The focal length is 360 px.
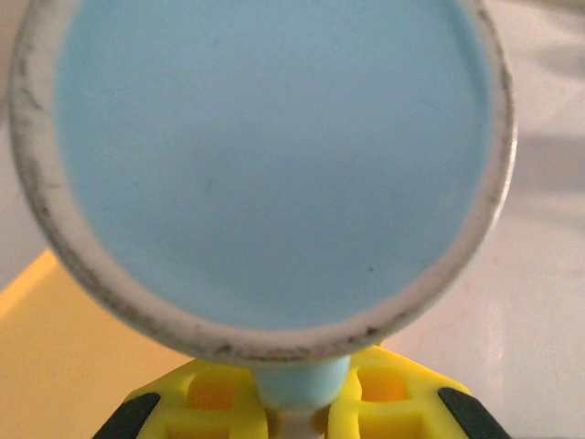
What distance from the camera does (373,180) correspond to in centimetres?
3.9

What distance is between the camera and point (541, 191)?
1.197 ft

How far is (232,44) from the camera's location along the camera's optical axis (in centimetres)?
3.9

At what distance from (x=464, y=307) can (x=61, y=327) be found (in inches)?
12.82

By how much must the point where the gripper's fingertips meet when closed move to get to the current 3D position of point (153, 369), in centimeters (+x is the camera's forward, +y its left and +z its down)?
(17.2, 10.6, 7.7)

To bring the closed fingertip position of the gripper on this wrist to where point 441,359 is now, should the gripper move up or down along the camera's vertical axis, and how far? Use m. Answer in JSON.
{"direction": "down", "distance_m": 0.076}

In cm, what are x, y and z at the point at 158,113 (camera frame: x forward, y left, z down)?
(3.8, 1.4, -1.1)

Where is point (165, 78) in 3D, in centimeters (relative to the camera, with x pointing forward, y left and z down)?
(3.8, 1.4, -1.5)

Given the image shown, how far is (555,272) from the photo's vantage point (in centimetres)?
32.2

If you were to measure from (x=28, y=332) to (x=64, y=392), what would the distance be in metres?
0.057

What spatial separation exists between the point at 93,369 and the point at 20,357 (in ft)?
0.182

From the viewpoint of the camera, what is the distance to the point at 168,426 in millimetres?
54

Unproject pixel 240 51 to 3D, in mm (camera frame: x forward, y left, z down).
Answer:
(39, 6, -18)

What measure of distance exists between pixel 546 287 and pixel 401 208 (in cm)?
35.3

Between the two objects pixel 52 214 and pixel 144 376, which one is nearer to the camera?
pixel 52 214

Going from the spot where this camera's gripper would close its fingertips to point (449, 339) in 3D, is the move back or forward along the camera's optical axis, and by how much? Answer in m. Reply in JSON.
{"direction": "forward", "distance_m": 0.195}

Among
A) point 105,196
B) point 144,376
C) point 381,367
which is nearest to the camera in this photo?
point 105,196

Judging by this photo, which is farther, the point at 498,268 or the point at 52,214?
the point at 498,268

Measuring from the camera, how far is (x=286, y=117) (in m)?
0.038

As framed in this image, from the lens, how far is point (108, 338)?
274mm

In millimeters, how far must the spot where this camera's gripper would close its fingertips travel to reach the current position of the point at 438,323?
239

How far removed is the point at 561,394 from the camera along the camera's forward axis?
274 millimetres

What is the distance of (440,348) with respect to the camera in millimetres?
285

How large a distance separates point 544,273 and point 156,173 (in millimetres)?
376

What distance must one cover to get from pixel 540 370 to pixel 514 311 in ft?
0.156

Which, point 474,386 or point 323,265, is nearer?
point 323,265

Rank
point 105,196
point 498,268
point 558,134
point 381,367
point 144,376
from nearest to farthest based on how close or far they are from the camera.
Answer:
point 105,196 → point 381,367 → point 144,376 → point 498,268 → point 558,134
